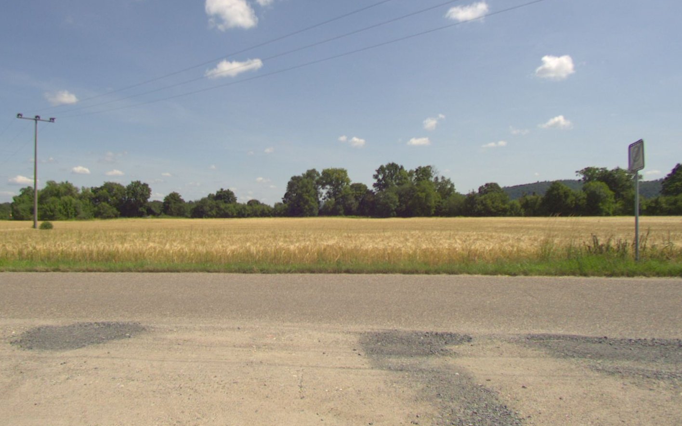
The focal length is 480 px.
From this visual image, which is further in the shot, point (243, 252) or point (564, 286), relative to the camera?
point (243, 252)

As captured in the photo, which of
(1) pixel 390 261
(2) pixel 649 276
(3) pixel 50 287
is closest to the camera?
(3) pixel 50 287

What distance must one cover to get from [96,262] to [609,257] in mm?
12474

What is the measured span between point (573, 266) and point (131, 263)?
10.0m

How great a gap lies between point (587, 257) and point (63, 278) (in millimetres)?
11192

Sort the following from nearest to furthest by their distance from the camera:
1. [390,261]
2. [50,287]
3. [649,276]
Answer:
[50,287], [649,276], [390,261]

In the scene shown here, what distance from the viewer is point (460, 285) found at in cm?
887

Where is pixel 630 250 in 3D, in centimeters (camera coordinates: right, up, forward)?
(636, -79, 1153)

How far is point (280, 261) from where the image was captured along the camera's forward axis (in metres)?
12.5

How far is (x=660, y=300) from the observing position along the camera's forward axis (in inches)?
305

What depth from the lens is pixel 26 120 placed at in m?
49.4

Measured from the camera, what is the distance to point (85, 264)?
11507 millimetres

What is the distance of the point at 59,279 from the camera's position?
371 inches

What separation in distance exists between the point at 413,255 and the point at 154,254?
6938 millimetres

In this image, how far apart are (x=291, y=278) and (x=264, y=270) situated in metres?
1.41

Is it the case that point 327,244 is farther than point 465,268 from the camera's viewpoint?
Yes

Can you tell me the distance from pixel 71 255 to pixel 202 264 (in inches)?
163

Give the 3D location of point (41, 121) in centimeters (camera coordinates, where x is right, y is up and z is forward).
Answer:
(-3387, 1004, 5062)

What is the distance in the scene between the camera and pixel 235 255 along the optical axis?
1252 centimetres

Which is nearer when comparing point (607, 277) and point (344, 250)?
point (607, 277)

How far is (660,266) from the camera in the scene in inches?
421

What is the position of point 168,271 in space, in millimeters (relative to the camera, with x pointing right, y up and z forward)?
(-4038, -1338, 10880)

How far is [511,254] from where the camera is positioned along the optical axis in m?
12.7
